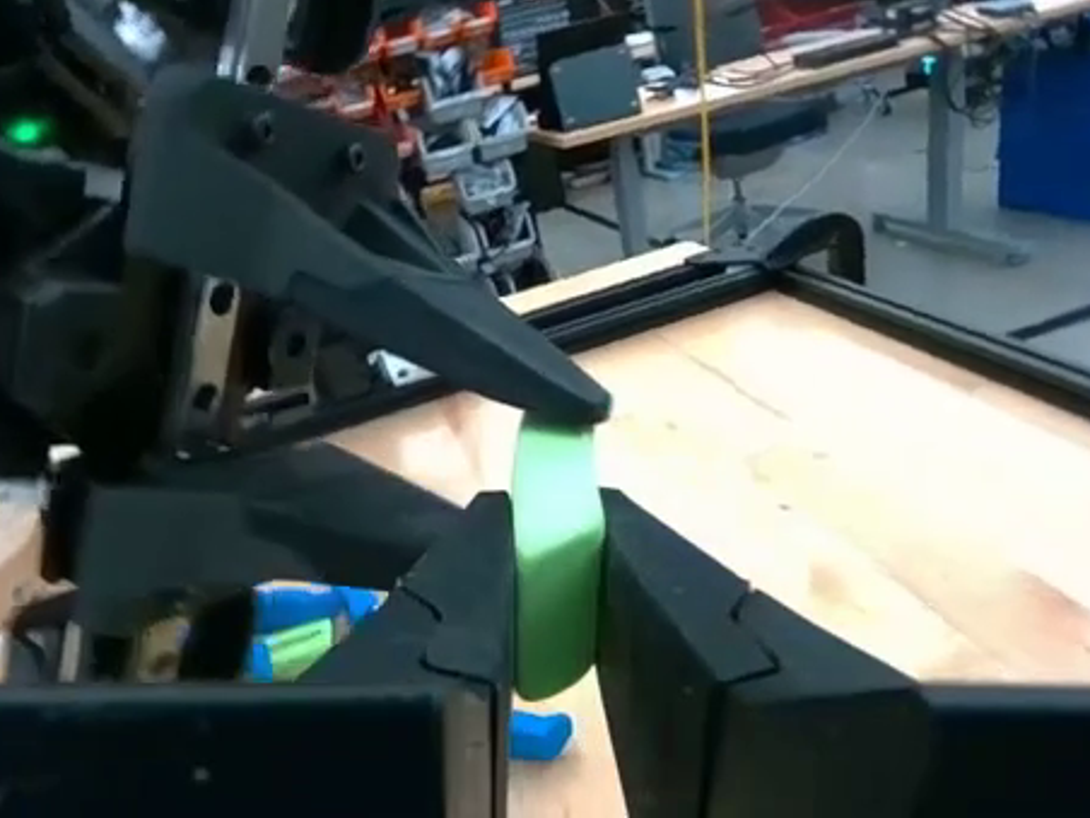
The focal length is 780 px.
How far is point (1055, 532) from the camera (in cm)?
34.1
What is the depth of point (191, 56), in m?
0.139
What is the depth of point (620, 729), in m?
0.086
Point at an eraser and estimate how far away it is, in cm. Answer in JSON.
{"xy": [558, 507], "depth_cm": 9.3}
